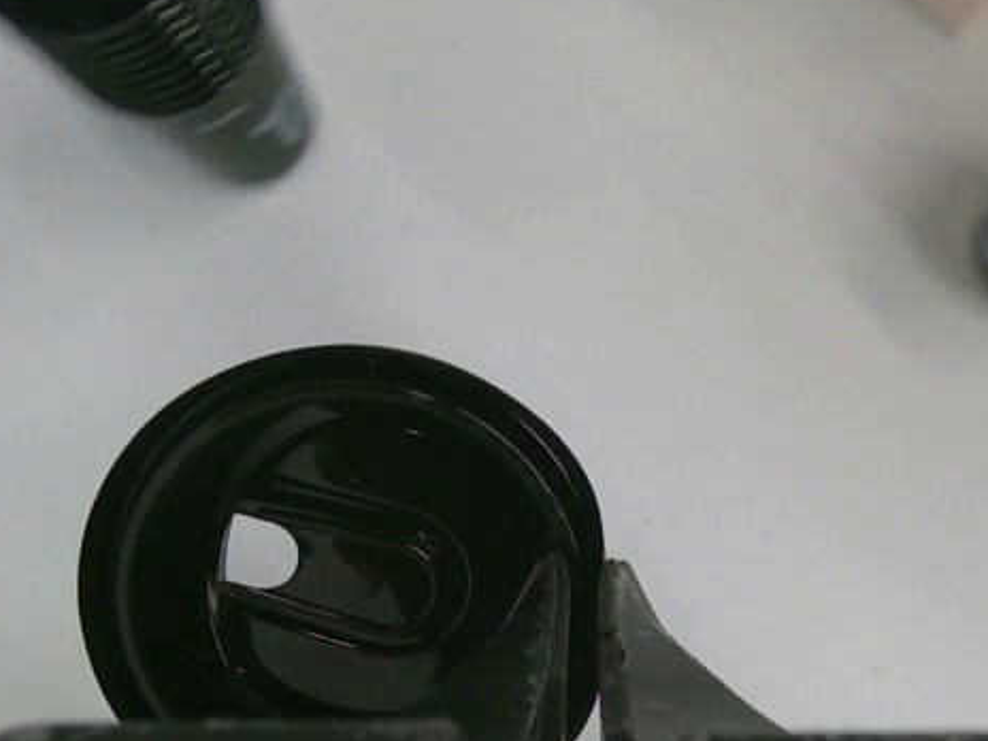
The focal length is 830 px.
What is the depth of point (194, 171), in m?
0.410
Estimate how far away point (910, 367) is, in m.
0.393
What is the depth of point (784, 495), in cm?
38.8
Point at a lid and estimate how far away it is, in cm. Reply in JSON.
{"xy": [420, 490], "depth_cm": 15.0}
